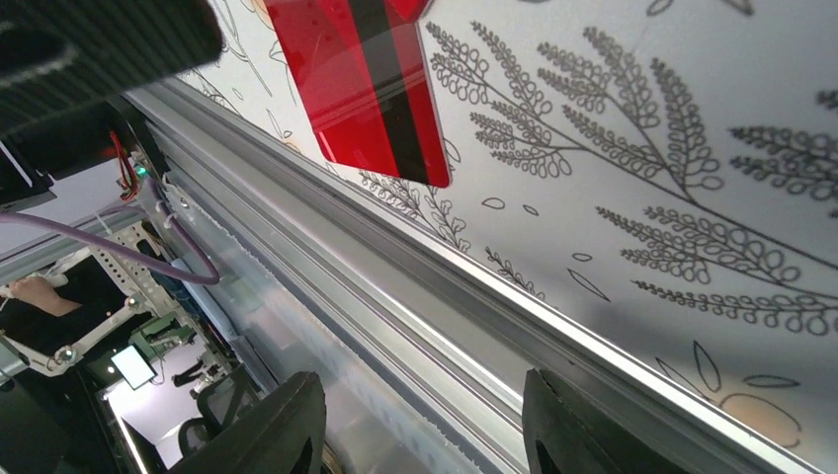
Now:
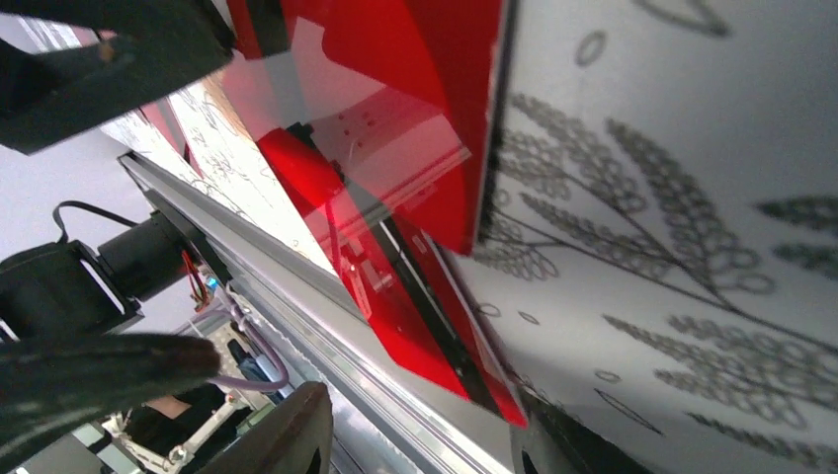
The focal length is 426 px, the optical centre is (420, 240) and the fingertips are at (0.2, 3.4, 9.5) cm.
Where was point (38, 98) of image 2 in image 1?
out of view
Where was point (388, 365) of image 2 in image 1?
[359, 257]
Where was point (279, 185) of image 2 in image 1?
[289, 70]
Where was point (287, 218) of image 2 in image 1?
[286, 108]
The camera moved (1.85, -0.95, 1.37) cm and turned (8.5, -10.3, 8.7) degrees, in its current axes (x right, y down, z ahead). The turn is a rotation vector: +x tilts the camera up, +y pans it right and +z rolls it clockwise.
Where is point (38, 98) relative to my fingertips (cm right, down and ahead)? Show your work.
Match in image 1: out of view, so can't triangulate
Depth by eye: about 9.3 cm
Right of the camera = (x - centre x) * depth / focal length = (38 - 420) * 9.3 / 426 = -8.3 cm
Down from the camera = (y - centre y) * depth / focal length = (98 - 240) * 9.3 / 426 = -3.1 cm
From the fingertips = (right, down, depth) - fingertips = (-8.3, -3.1, 9.3) - (0.2, 3.4, 9.5) = (-8.5, -6.5, -0.2) cm
Between the fingers? no
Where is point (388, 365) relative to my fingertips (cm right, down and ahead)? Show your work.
Match in image 1: (359, 257)
Lens distortion: small
Without the rotation = (359, 257) rotated by (-8.5, 10.3, -8.7) degrees = (444, 324)
Parallax in x = 444 - 388 = 56 px
Pixels from centre = 444 - 420 = 24 px
Depth = (focal length * move right - pixels from centre * move ahead) / parallax = (426 * 1.85 - 24 * 1.37) / 56 = (788.1 - 32.88) / 56 = 755.22 / 56 = 13.5 cm
Right of the camera = (x - centre x) * depth / focal length = (388 - 420) * 13.5 / 426 = -1.0 cm
Down from the camera = (y - centre y) * depth / focal length = (365 - 240) * 13.5 / 426 = 4.0 cm
From the fingertips = (right, down, depth) - fingertips = (-1.0, 4.0, 13.5) - (0.2, 3.4, 9.5) = (-1.2, 0.6, 4.0) cm
Between the fingers? no
